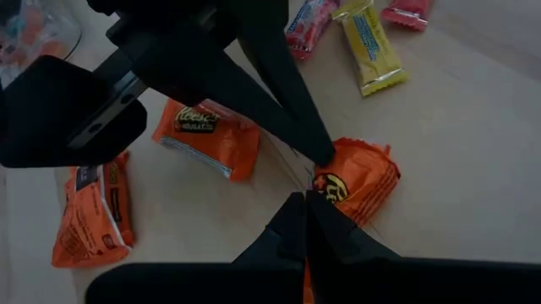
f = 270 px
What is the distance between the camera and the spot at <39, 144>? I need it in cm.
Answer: about 10.1 centimeters
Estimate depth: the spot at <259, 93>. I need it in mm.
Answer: about 107 millimeters
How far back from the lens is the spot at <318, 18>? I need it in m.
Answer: about 0.168 meters
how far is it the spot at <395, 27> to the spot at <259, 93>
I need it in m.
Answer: about 0.101 meters
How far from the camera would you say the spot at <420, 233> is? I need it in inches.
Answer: about 4.4 inches
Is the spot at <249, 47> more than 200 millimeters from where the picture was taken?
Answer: no
